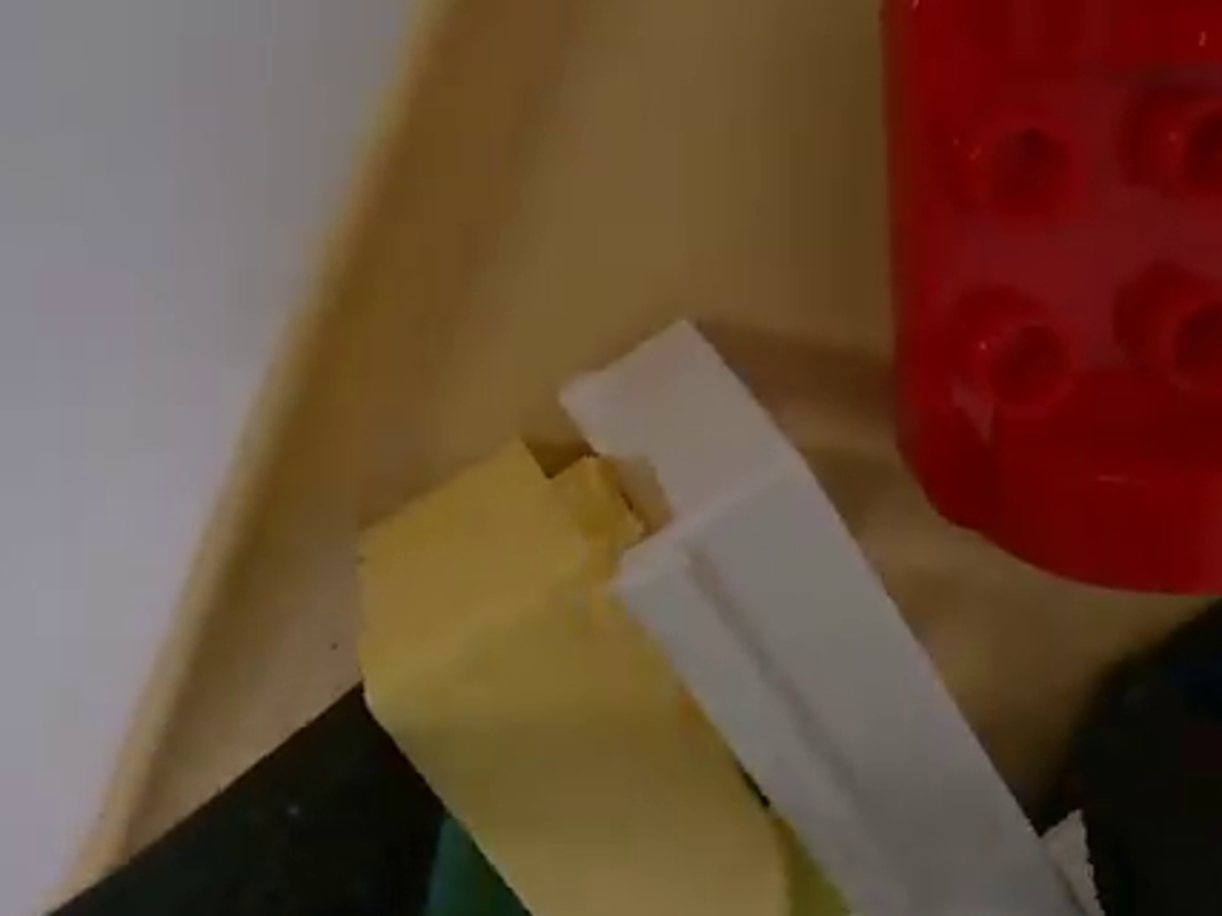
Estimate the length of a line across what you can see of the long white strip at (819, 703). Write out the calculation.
Real size ≈ 1.5 cm
Endpoints: (739, 754), (913, 645)
Size in pixels = √((913 - 739)² + (754 - 645)²) = 205 px
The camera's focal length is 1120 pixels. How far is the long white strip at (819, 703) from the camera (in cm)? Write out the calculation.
Distance = focal length × real size / size in pixels = 1120 × 1.5 / 205 = 8.2 cm
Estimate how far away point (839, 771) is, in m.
0.083
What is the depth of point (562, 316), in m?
0.110
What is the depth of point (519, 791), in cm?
8.7
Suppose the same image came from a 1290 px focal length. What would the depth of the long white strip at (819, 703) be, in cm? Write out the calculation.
Distance = focal length × real size / size in pixels = 1290 × 1.5 / 205 = 9.4 cm
